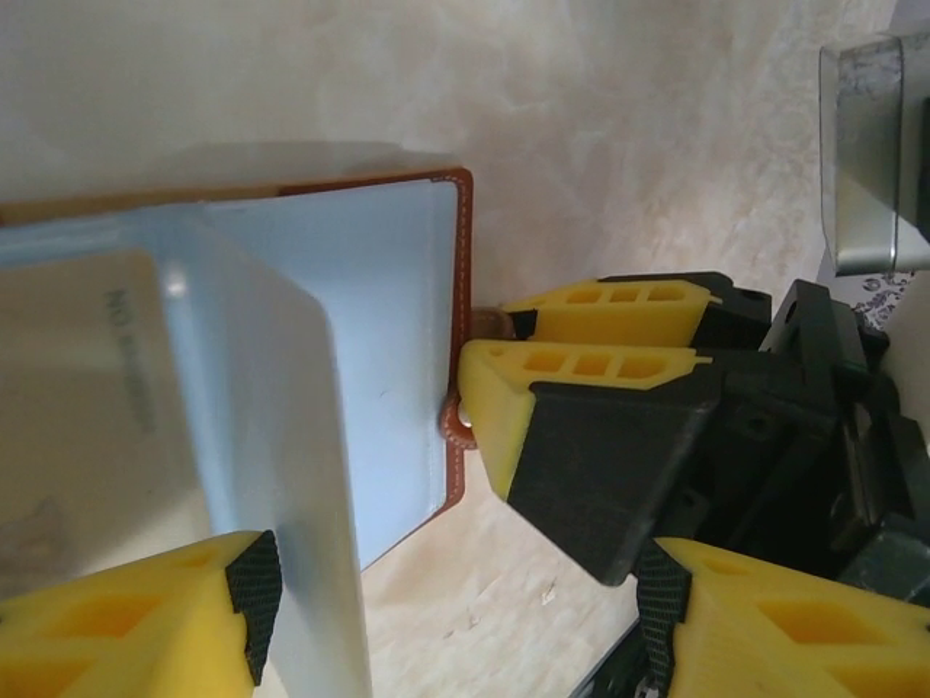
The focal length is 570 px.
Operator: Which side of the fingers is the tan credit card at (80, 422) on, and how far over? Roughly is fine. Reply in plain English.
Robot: Looks like 6 cm to the left.
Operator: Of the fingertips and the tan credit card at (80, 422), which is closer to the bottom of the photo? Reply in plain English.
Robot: The fingertips are nearer the bottom of the photo than the tan credit card at (80, 422).
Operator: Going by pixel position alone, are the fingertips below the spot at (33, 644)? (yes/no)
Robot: No.
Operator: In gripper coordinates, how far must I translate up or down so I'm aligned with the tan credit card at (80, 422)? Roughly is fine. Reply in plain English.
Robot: Move the gripper 2 cm up.
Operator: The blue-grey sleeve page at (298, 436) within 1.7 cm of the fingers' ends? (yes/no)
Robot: No.
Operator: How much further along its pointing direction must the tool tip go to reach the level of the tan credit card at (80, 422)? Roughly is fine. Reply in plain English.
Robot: Roughly 1 cm.
